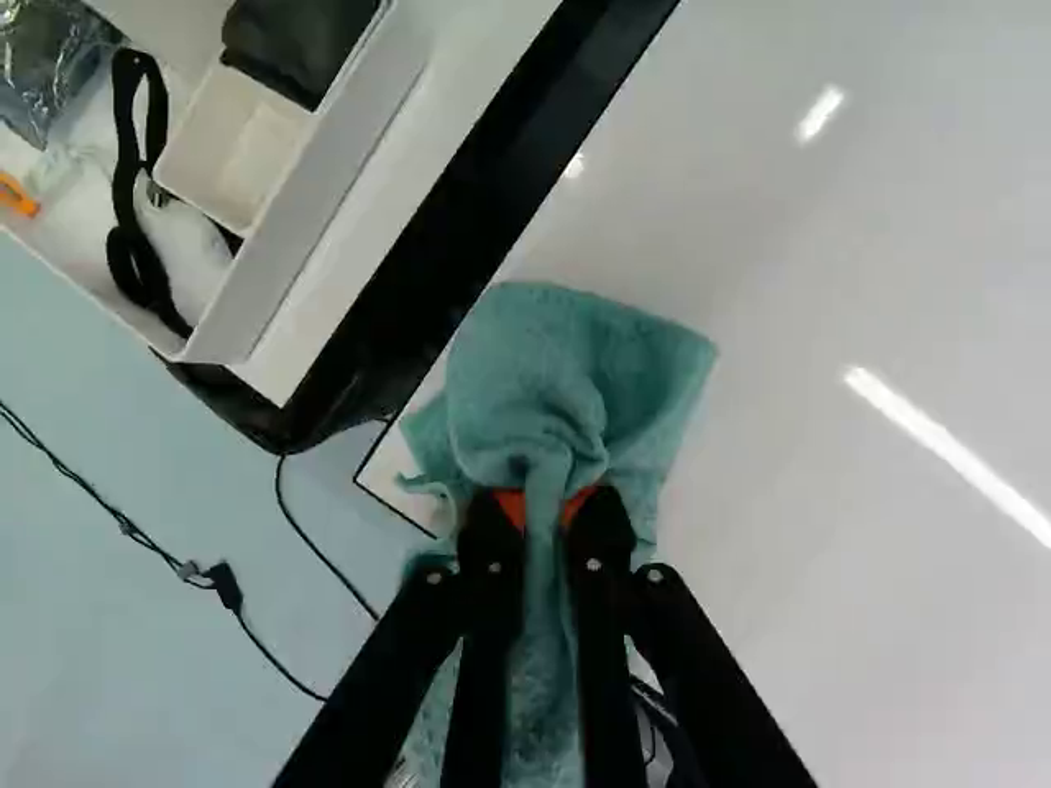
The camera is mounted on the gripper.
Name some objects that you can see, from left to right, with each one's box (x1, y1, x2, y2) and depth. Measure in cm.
black cable: [0, 401, 325, 703], 102.4 cm
white plastic box: [3, 0, 427, 364], 25.6 cm
black strap: [107, 48, 192, 338], 25.7 cm
black cloth: [222, 0, 379, 110], 21.2 cm

